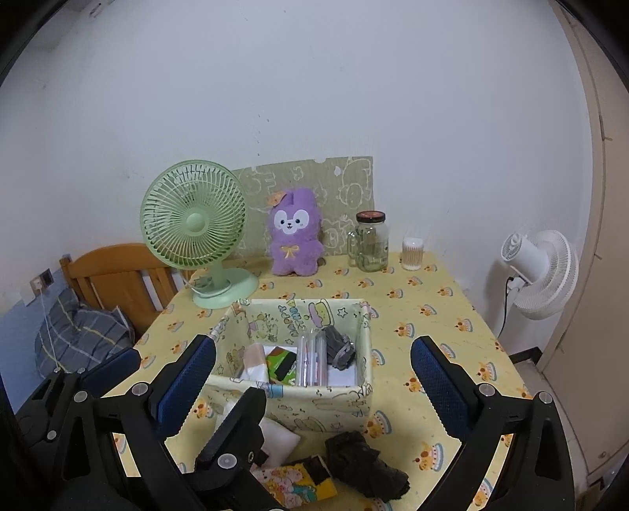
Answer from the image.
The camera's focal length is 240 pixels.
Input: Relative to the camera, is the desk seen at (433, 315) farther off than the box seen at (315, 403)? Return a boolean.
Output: true
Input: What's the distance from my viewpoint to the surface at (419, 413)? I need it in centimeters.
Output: ~24.4 cm
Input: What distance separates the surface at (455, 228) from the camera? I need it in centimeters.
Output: ~64.3 cm
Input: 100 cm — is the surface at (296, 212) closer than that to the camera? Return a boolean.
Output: true
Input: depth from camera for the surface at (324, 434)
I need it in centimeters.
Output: ~23.9 cm
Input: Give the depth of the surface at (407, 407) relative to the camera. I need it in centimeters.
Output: ~25.6 cm
